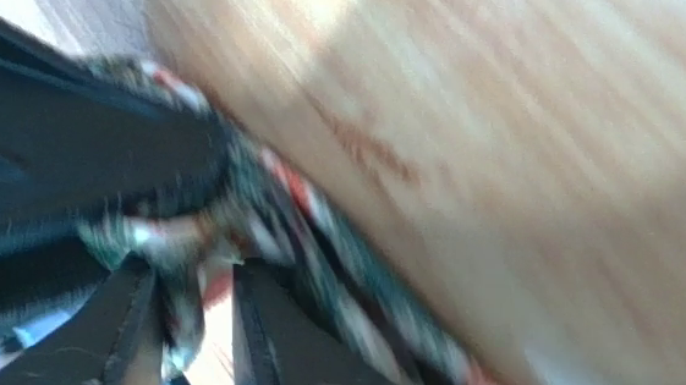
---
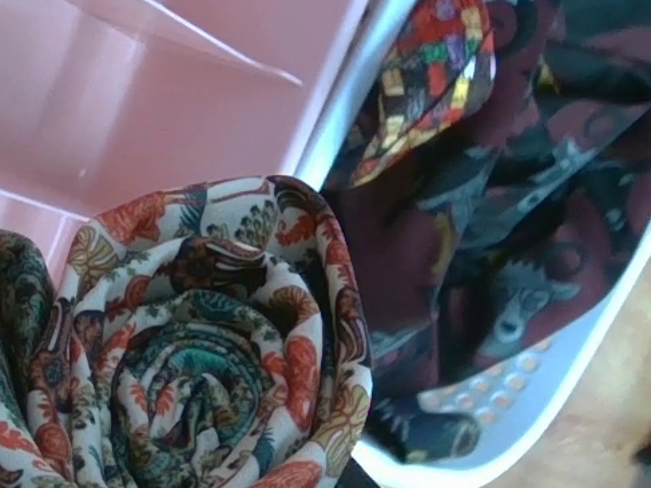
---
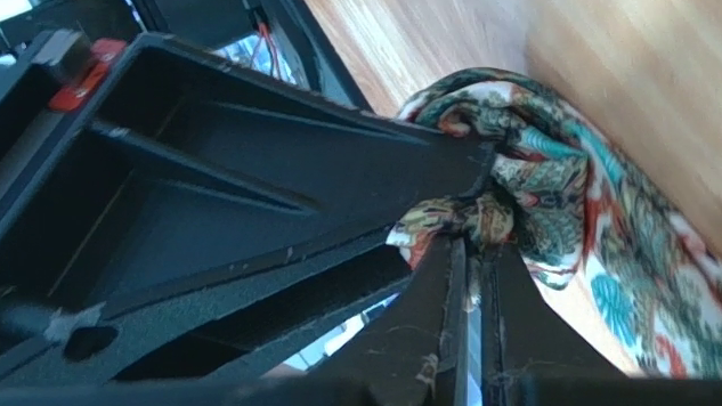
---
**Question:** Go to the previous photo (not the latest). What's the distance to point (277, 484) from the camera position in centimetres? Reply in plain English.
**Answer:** Estimated at 8.7 cm.

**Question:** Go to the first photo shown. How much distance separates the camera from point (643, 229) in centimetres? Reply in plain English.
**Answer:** The depth is 8.7 cm.

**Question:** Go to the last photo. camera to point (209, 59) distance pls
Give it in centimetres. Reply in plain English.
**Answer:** It's 16.4 cm away.

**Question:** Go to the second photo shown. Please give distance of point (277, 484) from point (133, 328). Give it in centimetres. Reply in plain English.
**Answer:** About 2.9 cm apart.

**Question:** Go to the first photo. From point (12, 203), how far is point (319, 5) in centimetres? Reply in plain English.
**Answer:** Around 6.1 cm.

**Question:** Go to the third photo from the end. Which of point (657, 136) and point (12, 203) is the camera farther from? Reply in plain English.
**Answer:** It would be point (12, 203).

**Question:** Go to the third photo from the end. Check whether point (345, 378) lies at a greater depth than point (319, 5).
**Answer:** No

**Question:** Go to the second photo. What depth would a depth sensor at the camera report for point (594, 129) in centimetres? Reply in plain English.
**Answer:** The camera is 36.8 cm from point (594, 129).

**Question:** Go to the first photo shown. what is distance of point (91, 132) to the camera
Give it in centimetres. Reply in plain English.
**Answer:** The camera is 13.7 cm from point (91, 132).

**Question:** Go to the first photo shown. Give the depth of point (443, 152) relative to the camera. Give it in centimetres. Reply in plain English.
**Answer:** About 10.5 cm from the camera.

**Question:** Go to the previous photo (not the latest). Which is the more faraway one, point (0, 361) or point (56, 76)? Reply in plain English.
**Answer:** Point (56, 76) is the more distant one.

